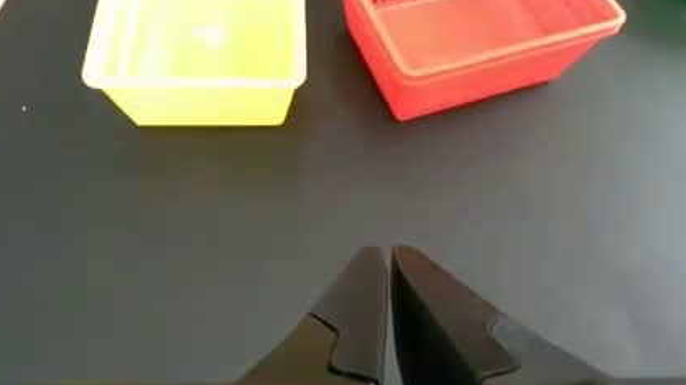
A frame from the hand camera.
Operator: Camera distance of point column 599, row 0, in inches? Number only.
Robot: 12.6
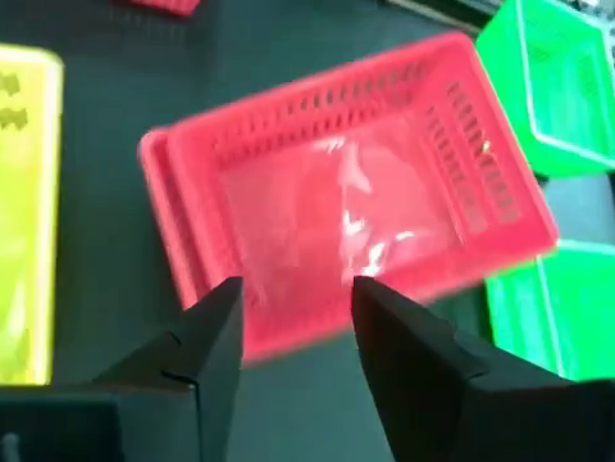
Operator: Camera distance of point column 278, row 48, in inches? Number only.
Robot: 11.9
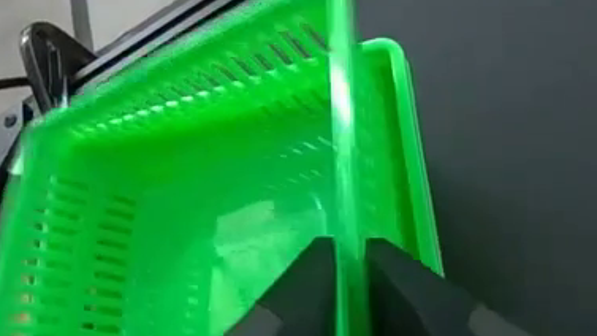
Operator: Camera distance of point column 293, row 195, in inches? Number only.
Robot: 7.6
